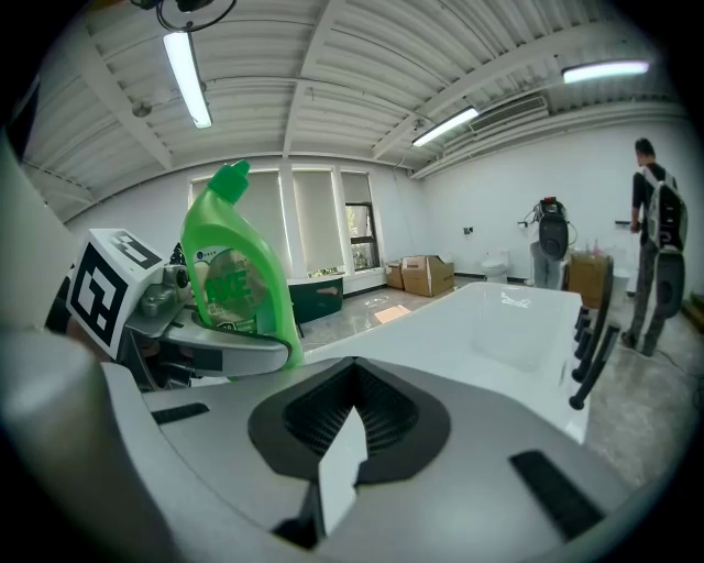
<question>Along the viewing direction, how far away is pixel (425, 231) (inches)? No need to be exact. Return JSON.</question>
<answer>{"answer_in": 147}</answer>
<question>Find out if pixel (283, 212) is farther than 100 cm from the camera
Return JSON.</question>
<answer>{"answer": true}</answer>
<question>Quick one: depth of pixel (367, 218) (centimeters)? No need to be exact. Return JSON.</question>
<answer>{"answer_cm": 341}</answer>
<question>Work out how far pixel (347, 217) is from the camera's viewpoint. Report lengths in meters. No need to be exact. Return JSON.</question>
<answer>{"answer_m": 2.97}</answer>
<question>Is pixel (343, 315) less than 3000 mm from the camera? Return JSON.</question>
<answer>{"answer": true}</answer>
